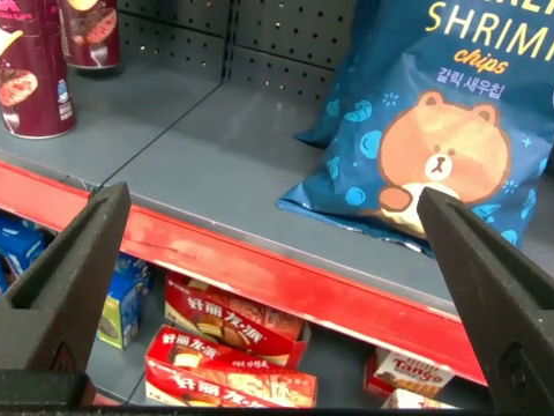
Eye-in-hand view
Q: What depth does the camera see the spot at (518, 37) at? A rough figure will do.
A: The camera is 25 cm from the spot at (518, 37).
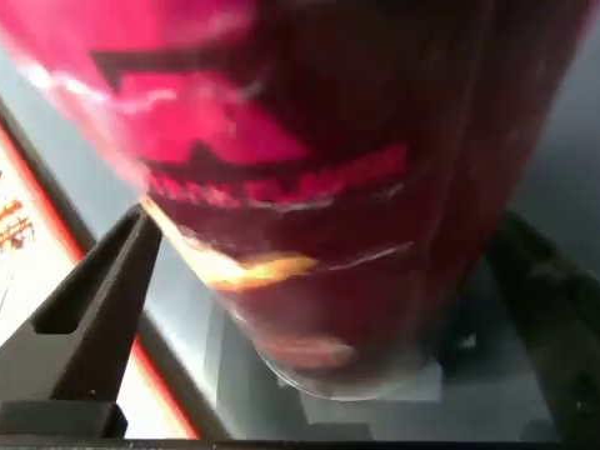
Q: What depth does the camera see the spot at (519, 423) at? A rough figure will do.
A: The camera is 13 cm from the spot at (519, 423).
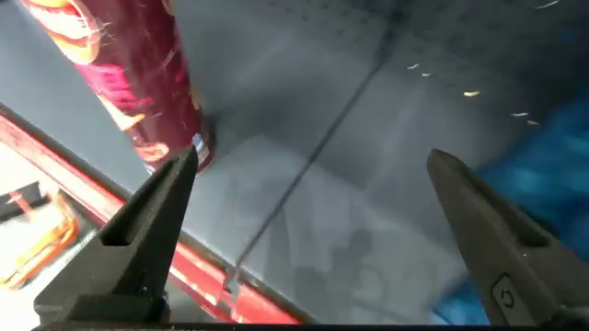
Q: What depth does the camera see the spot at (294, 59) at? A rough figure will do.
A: The camera is 38 cm from the spot at (294, 59).
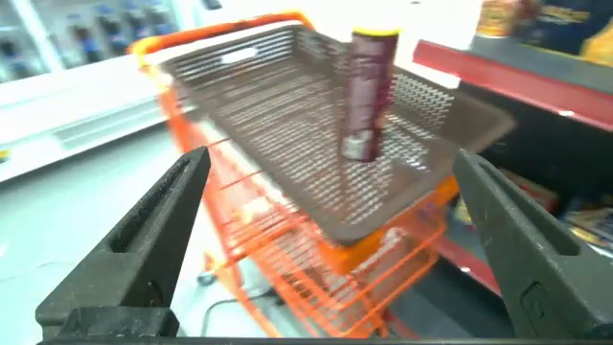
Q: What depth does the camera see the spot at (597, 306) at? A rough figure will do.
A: The camera is 7 cm from the spot at (597, 306).
